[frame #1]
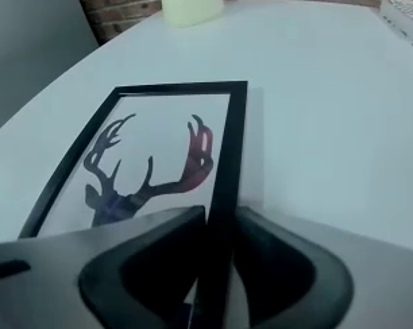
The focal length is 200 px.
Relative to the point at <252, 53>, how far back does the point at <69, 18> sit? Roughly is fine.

11 inches.

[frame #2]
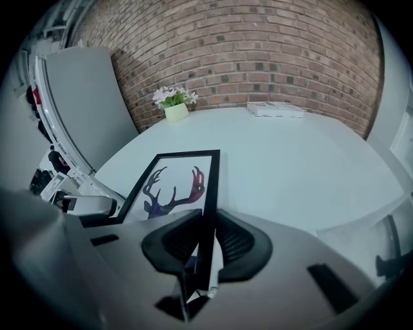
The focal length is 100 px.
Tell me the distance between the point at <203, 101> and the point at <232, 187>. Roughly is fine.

24 inches.

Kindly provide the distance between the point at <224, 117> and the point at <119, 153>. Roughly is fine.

19 inches.

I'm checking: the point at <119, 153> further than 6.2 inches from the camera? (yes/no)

Yes.

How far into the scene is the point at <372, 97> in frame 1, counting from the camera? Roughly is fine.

6 inches.

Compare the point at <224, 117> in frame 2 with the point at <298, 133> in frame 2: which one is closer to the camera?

The point at <298, 133> in frame 2.

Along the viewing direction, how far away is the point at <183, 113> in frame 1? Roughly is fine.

7 inches.

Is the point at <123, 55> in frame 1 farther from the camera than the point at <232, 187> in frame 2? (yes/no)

Yes.

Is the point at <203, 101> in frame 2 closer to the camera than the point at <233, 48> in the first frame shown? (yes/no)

No.

